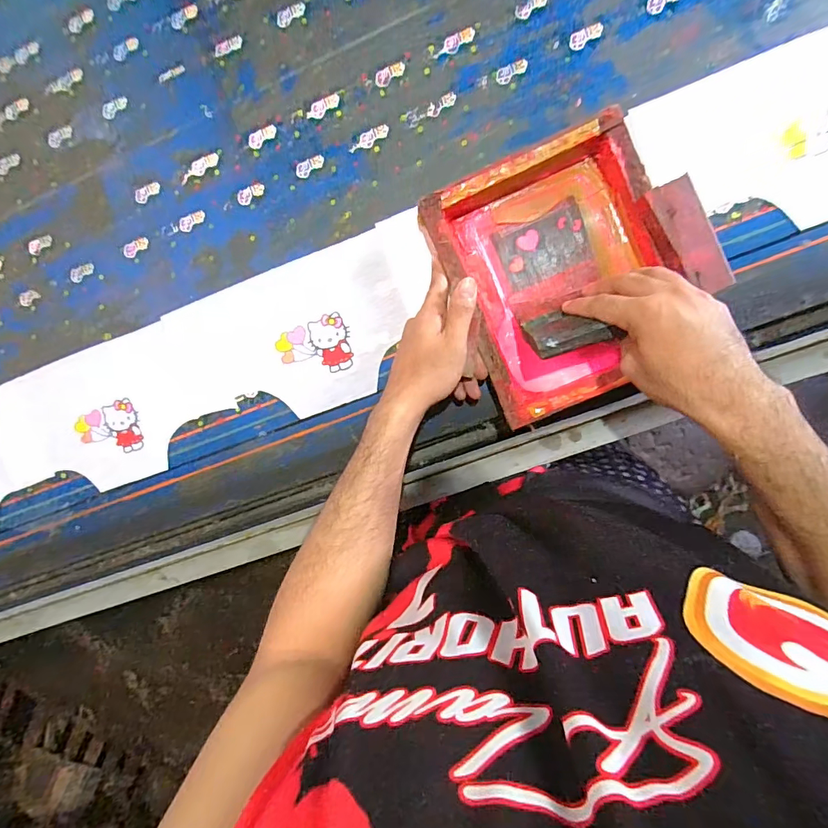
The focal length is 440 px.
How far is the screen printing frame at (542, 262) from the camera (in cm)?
43.2
